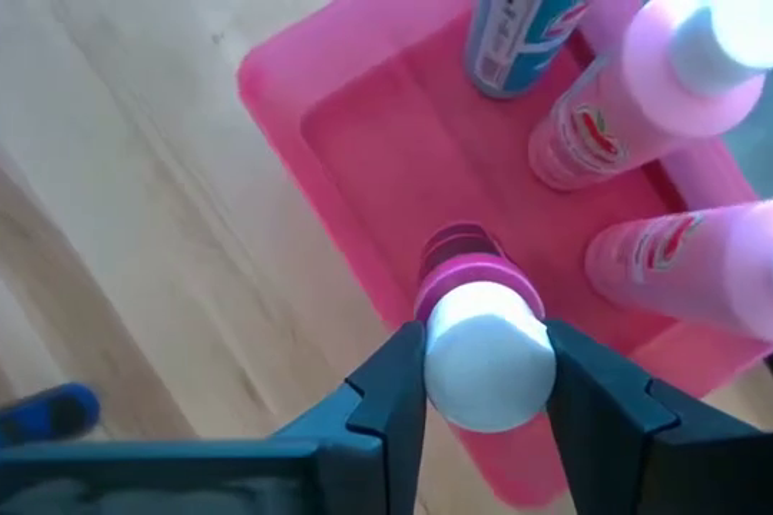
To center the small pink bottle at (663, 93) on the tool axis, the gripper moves 5.8 cm to the right and 5.3 cm up.
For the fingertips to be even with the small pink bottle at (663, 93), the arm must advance 6.0 cm.
